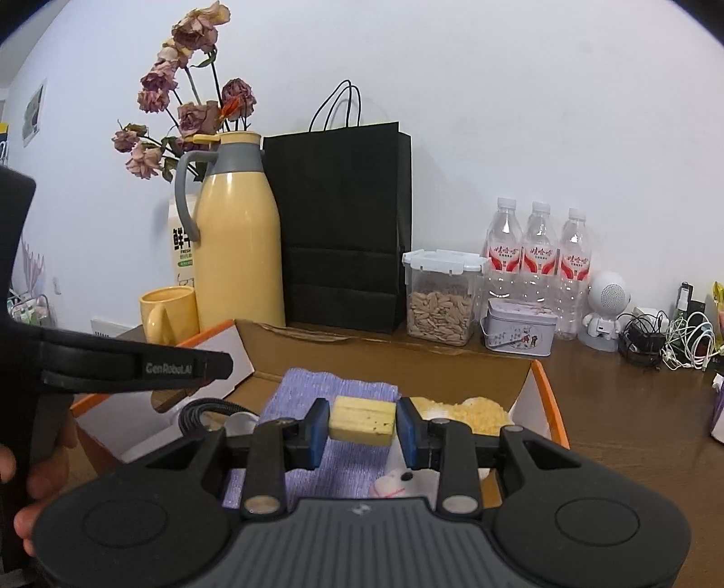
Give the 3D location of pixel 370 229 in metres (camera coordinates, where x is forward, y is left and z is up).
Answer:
(0.494, -0.012, 0.147)

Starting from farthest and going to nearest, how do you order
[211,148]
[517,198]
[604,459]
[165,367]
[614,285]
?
[517,198] > [614,285] > [211,148] > [604,459] > [165,367]

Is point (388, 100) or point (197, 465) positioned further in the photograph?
point (388, 100)

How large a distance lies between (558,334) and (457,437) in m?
0.530

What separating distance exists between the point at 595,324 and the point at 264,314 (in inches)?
21.63

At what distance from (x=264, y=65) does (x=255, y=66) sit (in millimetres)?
25

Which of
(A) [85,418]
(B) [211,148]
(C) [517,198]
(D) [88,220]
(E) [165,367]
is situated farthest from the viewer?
(D) [88,220]

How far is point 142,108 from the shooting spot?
0.447 meters

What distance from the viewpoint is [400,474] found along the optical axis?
0.577 feet

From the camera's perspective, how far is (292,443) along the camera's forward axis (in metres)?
0.097

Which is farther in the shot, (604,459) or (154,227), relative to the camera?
(154,227)

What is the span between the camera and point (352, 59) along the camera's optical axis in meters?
0.499

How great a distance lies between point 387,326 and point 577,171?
43.7 cm

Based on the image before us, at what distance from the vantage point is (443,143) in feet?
1.695

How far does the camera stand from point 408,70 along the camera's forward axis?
1.580ft

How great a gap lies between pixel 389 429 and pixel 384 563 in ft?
0.315

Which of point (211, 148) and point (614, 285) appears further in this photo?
point (614, 285)

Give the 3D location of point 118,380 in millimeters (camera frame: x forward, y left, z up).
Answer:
(95, 87, -19)

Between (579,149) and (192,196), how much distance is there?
0.712 metres

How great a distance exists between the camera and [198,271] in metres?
0.442

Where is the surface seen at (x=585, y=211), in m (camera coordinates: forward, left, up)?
(0.472, -0.390, 0.203)

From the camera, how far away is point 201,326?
1.572 feet

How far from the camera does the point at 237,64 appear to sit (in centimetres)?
55.9
